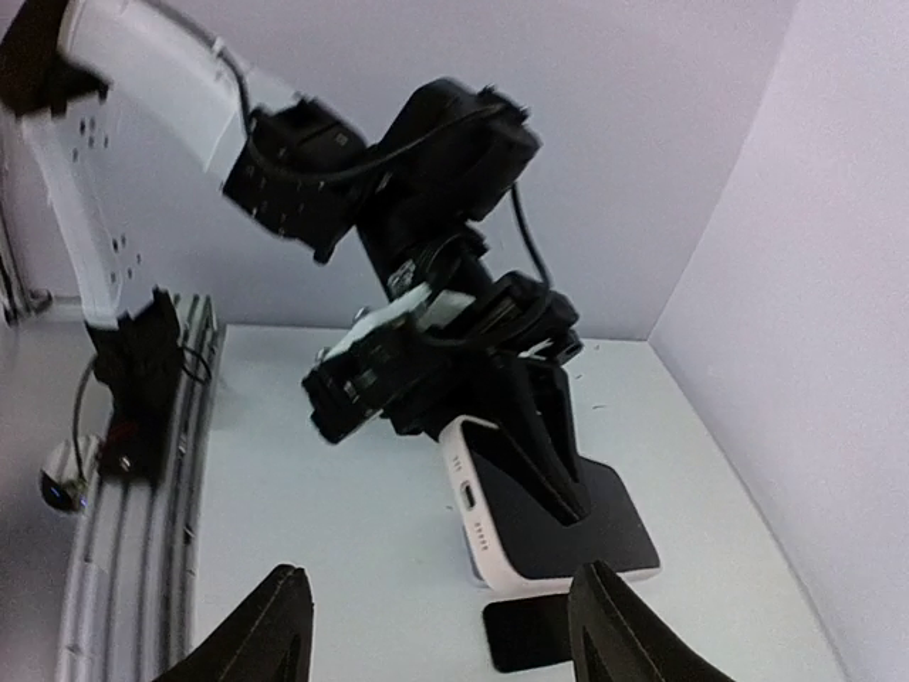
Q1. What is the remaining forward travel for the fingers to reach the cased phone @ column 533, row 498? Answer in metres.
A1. Approx. 0.078m.

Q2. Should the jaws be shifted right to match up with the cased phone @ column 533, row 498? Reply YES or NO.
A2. YES.

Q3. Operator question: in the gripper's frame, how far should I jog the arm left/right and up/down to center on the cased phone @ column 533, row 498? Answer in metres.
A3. 0.037m to the right, 0.050m down.

